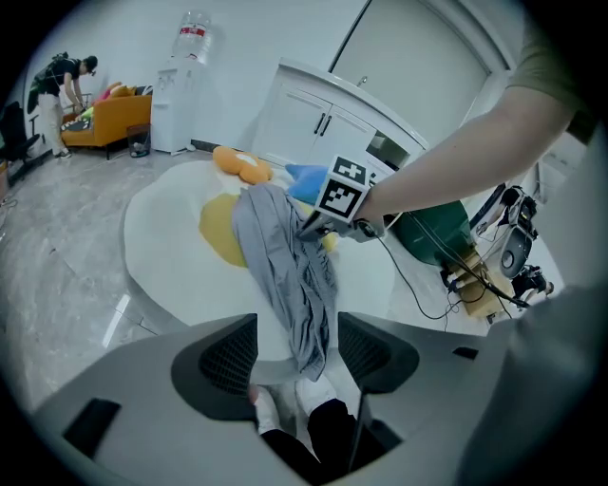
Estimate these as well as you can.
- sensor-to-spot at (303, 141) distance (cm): 72.2
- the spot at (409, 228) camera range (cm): 119.3
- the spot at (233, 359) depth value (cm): 6.0
